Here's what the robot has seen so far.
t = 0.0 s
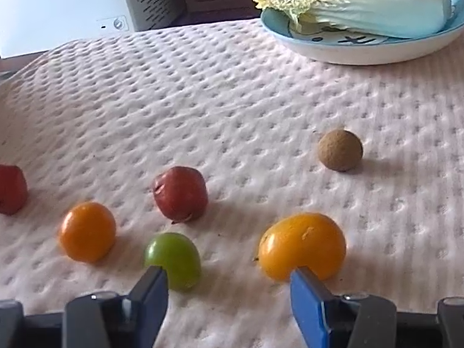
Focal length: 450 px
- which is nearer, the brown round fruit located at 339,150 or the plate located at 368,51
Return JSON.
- {"result": "brown round fruit"}
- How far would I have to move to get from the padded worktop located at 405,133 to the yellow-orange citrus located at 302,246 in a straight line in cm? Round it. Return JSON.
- {"result_cm": 13}
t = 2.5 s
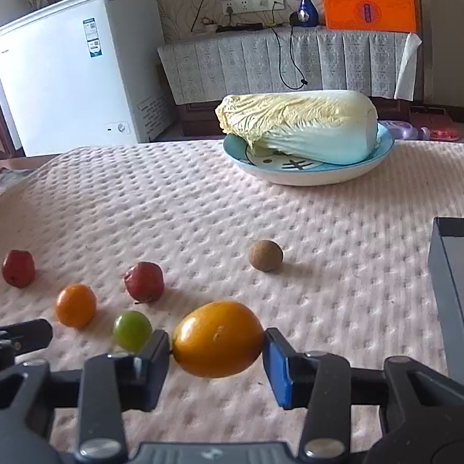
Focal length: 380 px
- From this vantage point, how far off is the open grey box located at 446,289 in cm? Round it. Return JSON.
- {"result_cm": 20}
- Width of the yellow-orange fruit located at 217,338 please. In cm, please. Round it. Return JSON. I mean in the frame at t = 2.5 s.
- {"result_cm": 3}
